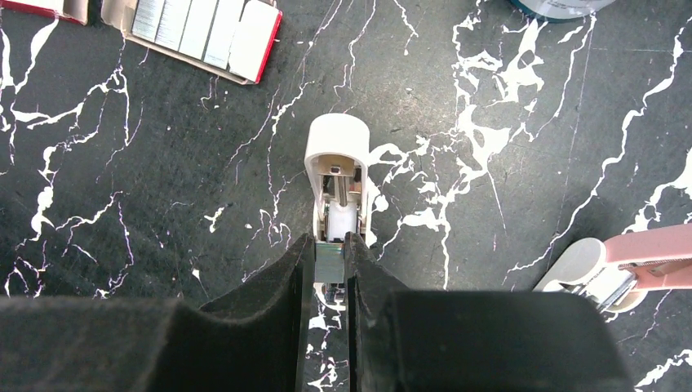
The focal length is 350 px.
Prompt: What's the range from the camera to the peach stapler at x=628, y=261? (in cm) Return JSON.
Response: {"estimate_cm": 14.8}

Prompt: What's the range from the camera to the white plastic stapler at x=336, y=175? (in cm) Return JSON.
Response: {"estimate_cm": 12.8}

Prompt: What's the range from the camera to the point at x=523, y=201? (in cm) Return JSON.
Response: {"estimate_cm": 18.2}

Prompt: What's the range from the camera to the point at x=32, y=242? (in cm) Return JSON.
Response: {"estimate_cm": 20.7}

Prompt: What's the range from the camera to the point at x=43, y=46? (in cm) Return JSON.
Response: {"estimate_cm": 18.8}

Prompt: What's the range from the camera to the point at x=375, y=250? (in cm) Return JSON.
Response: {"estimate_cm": 19.2}

